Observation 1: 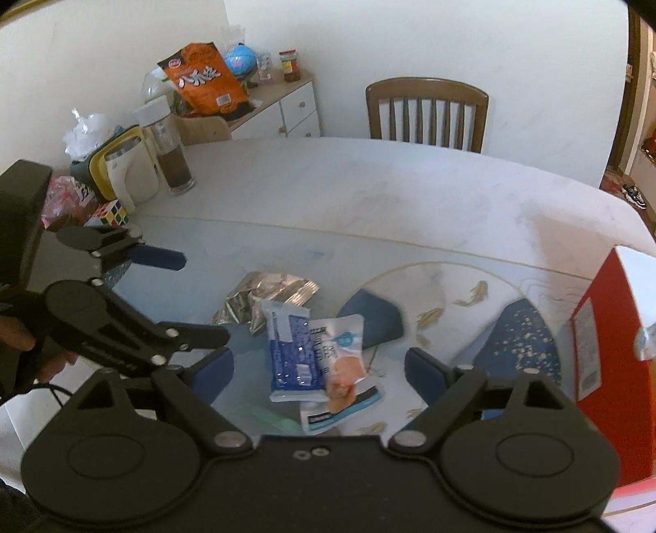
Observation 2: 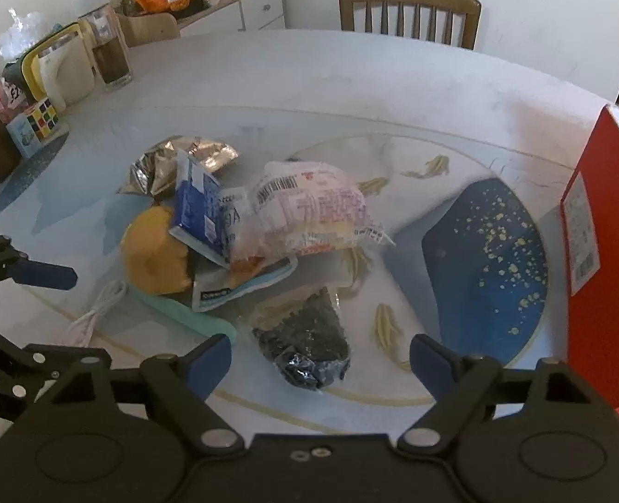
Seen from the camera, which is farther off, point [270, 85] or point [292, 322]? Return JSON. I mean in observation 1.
{"value": "point [270, 85]"}
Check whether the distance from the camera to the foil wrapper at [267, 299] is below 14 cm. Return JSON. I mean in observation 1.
{"value": false}
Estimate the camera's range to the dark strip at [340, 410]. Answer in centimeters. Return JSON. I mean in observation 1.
{"value_cm": 23.2}
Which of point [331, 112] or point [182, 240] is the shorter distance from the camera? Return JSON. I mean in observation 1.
{"value": "point [182, 240]"}
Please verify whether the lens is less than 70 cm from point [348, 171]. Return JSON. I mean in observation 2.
{"value": true}
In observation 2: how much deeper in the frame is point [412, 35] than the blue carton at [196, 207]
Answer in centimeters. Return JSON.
{"value_cm": 74.3}
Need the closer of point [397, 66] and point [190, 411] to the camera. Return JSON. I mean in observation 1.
{"value": "point [190, 411]"}
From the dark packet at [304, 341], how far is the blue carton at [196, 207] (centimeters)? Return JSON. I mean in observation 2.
{"value_cm": 11.8}
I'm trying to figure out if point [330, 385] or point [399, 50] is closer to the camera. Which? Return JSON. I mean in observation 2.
{"value": "point [330, 385]"}
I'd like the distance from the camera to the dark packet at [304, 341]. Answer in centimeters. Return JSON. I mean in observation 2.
{"value_cm": 17.4}
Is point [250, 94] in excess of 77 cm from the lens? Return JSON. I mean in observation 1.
{"value": true}
